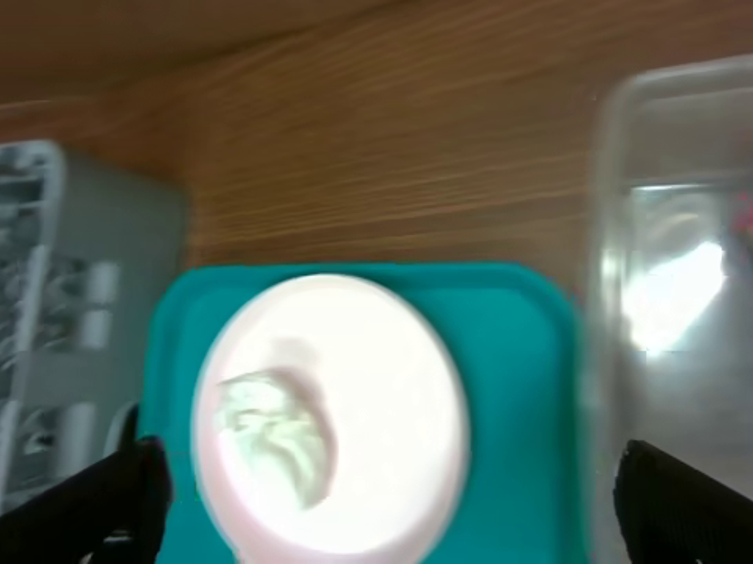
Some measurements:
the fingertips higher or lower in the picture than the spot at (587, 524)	higher
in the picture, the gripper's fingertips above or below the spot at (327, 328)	below
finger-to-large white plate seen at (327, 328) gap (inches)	9.4
